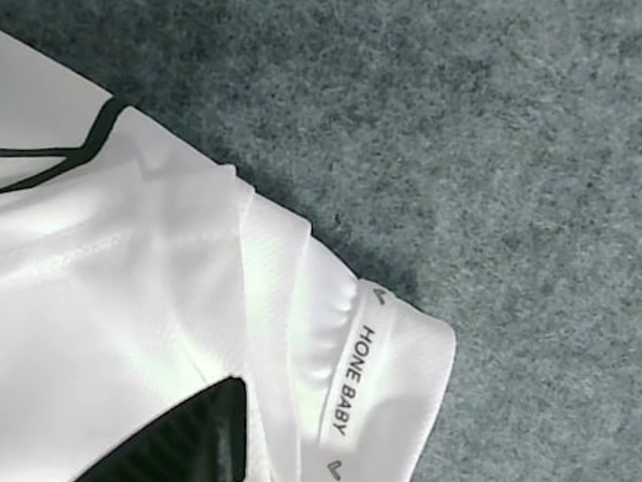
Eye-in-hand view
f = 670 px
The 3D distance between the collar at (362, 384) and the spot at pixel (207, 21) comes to 102 mm.
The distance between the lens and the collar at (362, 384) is 170 mm.
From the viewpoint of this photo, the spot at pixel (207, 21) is 176 mm away.
